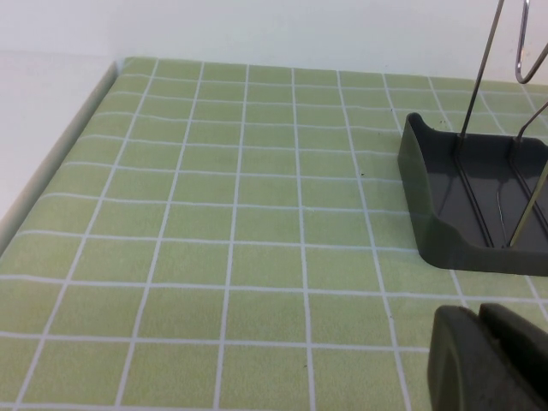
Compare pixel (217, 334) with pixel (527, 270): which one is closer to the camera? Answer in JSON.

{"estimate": "pixel (217, 334)"}

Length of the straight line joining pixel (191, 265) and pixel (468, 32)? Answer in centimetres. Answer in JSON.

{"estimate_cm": 40.4}

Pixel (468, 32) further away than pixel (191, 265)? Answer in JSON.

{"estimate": true}

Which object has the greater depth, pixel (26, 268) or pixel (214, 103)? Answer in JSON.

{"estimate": "pixel (214, 103)"}

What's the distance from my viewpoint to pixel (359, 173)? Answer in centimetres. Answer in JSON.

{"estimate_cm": 43.4}

